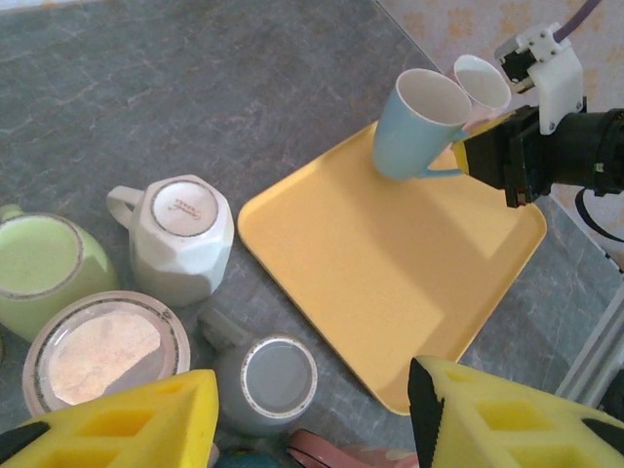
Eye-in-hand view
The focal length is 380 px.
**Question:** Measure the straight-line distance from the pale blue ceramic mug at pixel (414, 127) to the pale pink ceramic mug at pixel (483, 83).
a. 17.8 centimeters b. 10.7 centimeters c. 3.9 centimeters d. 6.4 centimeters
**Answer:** a. 17.8 centimeters

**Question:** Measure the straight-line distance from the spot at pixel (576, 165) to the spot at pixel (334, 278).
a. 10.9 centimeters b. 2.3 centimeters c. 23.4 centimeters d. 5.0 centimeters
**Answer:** c. 23.4 centimeters

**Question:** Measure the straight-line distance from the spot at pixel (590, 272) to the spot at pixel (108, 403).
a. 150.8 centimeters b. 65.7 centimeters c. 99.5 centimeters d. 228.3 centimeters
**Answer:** b. 65.7 centimeters

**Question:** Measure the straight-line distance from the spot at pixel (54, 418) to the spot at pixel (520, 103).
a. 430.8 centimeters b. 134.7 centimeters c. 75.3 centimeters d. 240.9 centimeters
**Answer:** c. 75.3 centimeters

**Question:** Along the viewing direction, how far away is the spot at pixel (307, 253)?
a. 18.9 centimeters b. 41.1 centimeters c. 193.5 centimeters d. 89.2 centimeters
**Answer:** b. 41.1 centimeters

